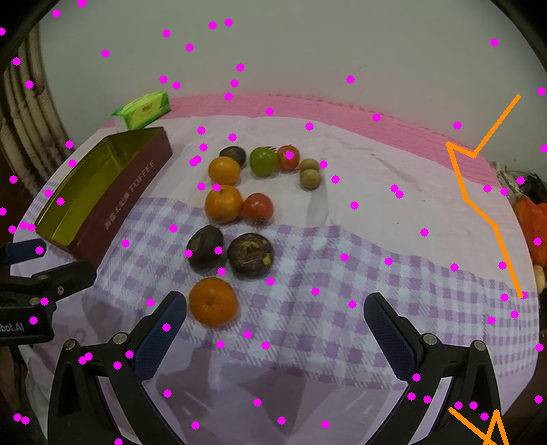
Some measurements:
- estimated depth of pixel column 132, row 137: 28.7cm
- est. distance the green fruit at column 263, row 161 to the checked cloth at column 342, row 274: 15.6cm
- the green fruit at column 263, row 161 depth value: 24.2cm
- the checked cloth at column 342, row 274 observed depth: 17.3cm
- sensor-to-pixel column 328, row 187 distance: 24.4cm
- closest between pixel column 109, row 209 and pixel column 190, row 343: pixel column 190, row 343
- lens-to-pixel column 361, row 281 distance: 17.6cm
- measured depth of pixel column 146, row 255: 18.9cm
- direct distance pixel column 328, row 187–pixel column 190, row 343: 22.0cm
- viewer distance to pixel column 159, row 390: 11.7cm
